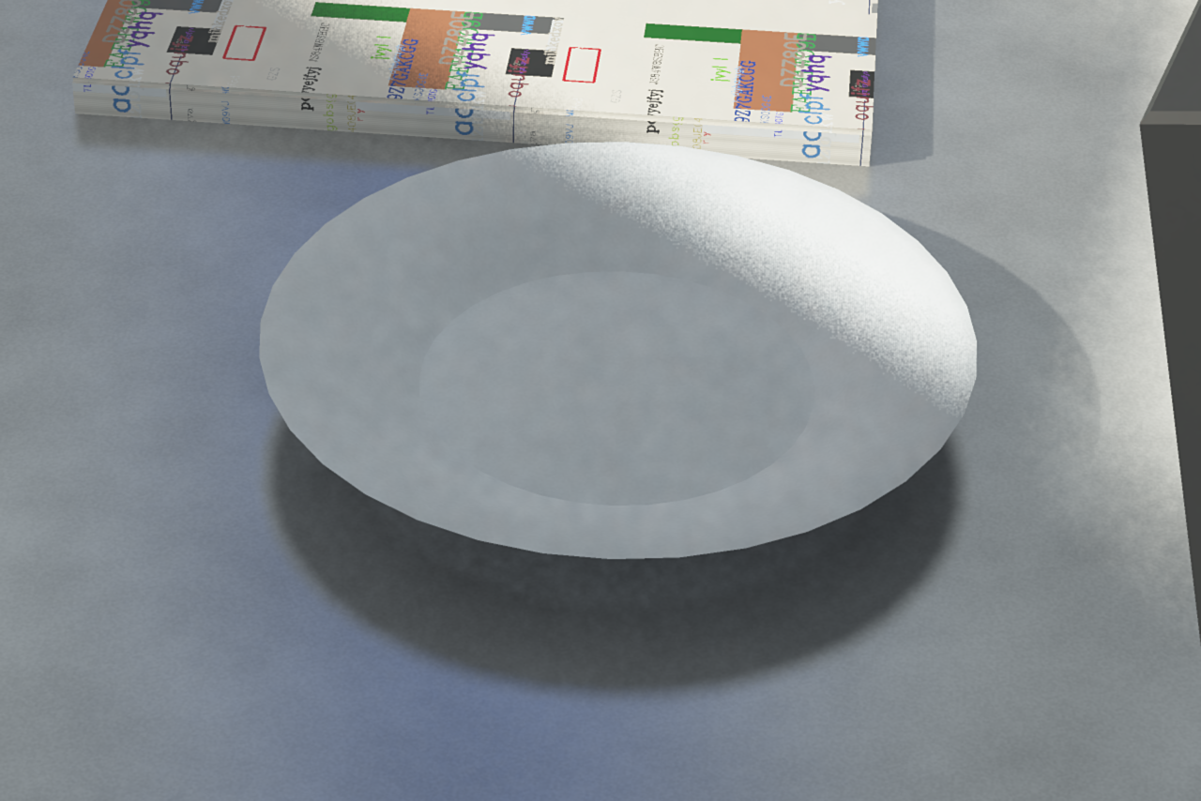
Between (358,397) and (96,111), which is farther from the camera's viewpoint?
(96,111)

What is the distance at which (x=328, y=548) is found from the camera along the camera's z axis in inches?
23.97

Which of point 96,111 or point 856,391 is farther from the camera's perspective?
point 96,111

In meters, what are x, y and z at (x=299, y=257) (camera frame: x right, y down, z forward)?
(-0.064, -0.030, 0.659)

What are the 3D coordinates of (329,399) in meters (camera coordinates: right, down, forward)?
(-0.054, 0.000, 0.625)

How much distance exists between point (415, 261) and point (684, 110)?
0.090 metres

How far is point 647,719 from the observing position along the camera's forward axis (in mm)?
571

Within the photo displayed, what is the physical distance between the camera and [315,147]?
2.384 ft

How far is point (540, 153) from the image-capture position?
2.279 feet

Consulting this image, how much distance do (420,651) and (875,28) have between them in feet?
0.797

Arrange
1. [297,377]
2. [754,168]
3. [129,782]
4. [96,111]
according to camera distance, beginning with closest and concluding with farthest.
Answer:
[129,782] → [297,377] → [754,168] → [96,111]

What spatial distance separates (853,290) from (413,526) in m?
0.114

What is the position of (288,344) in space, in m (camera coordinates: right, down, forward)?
(-0.064, -0.011, 0.636)

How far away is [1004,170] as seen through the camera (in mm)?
725

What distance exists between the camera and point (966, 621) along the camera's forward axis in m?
0.595

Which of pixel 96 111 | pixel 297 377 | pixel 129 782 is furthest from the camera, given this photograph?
pixel 96 111

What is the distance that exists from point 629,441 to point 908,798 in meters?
0.110

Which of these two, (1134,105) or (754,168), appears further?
(1134,105)

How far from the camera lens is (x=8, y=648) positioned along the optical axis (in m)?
0.583

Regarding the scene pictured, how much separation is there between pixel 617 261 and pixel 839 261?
4.9 cm

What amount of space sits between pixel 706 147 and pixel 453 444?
5.10 inches

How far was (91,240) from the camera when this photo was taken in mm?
694

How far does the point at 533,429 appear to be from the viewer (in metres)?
0.634
